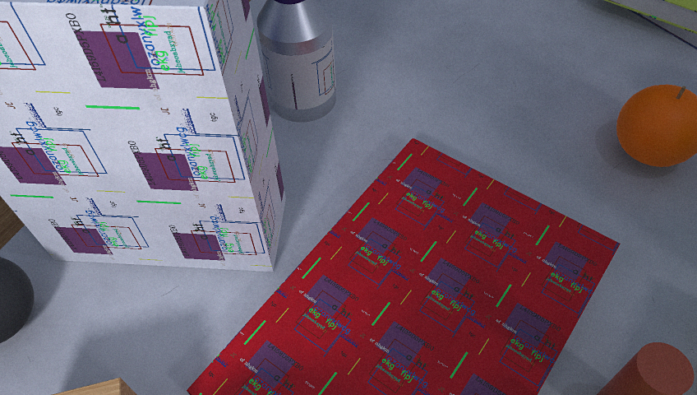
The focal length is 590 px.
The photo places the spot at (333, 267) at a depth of 38.9 cm.
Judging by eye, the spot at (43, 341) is 37.7 cm from the camera.
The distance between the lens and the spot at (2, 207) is 119.4 cm.
